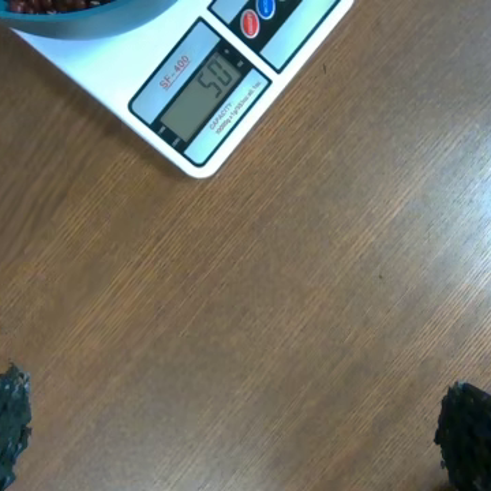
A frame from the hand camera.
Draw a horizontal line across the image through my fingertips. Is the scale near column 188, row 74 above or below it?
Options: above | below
above
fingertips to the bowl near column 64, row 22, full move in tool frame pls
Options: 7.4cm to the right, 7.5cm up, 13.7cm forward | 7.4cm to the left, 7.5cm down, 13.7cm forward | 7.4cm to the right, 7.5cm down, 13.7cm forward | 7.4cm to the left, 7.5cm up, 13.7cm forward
7.4cm to the left, 7.5cm up, 13.7cm forward
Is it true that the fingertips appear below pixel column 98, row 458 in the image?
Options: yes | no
no
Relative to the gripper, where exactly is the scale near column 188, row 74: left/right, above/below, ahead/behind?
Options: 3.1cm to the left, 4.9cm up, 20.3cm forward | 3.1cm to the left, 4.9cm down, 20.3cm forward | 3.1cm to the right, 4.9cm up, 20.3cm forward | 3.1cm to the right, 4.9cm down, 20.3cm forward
3.1cm to the left, 4.9cm up, 20.3cm forward
